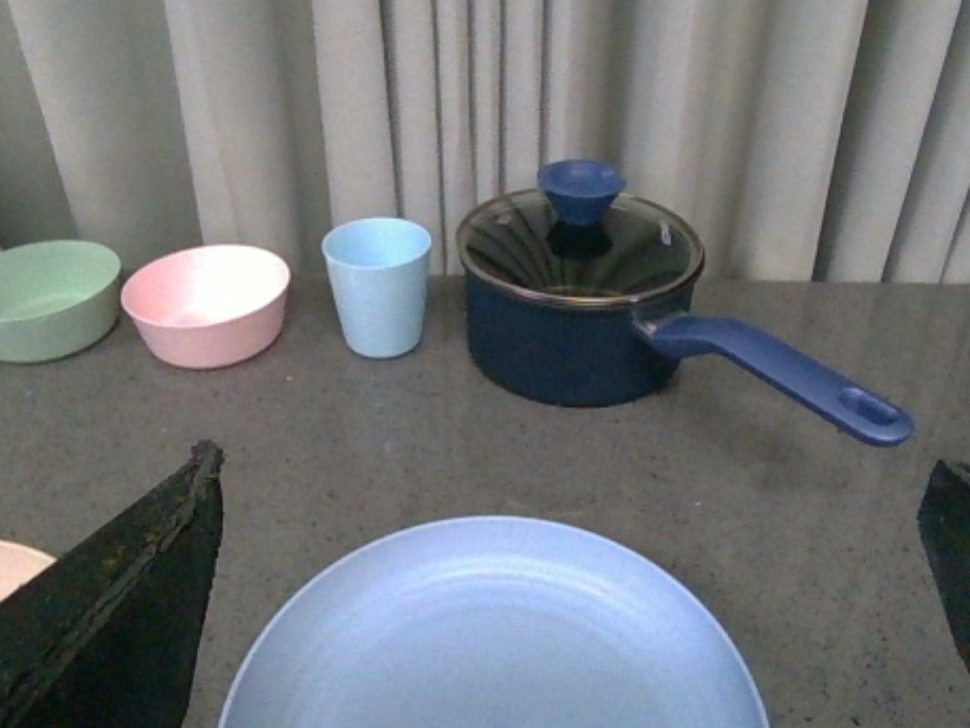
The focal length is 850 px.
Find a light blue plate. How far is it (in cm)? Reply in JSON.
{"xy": [495, 667], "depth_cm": 38.5}
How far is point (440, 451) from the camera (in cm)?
52.6
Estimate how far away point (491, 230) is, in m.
0.592
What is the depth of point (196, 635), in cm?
9.3
